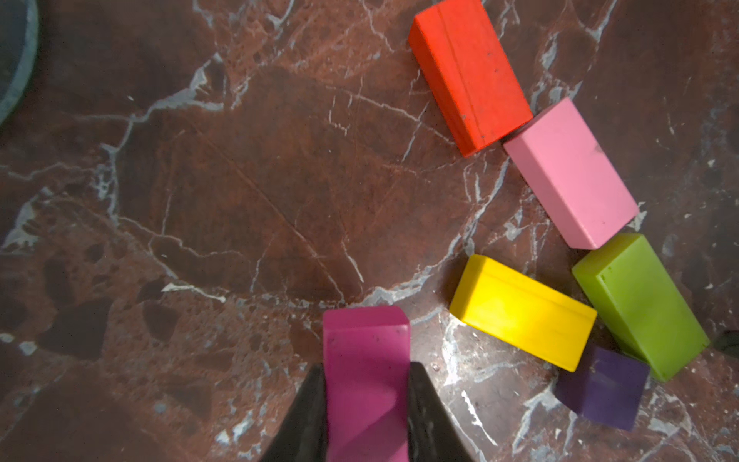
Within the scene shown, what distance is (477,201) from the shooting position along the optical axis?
0.127 metres

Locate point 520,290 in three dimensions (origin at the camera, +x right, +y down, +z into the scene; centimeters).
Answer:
(6.8, 2.5, 11.5)

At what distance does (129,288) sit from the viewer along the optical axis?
113 mm

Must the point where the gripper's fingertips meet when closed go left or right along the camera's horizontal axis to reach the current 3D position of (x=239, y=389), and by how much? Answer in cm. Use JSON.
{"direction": "left", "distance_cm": 5.8}

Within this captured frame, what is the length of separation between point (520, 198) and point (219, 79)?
15.1 cm

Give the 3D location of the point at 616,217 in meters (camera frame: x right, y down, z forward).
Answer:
(0.114, -0.006, 0.118)

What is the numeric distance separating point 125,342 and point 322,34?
0.513ft

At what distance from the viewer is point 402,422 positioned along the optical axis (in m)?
0.089

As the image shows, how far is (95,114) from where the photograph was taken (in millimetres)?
111

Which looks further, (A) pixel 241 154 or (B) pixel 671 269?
(B) pixel 671 269

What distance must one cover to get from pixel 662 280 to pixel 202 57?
0.761 feet

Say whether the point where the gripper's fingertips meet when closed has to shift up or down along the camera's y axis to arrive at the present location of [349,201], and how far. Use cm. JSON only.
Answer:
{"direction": "up", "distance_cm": 6.3}

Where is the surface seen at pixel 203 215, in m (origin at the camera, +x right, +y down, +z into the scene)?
(-0.073, -0.006, 0.115)

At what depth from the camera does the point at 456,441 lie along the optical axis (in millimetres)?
61

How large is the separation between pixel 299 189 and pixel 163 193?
0.059 meters

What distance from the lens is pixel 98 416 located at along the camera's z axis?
11.2cm

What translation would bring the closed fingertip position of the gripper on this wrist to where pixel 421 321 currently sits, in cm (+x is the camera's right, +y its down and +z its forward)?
(2.6, -0.9, 3.0)

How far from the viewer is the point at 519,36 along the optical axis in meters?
0.128

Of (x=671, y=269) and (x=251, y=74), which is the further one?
(x=671, y=269)

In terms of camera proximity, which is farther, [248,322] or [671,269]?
[671,269]

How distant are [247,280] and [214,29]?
106 millimetres

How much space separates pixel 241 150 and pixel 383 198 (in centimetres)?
6.7

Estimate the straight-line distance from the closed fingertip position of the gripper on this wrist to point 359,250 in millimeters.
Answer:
50

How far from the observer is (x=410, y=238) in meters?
0.124

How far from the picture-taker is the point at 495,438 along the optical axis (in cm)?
12.9
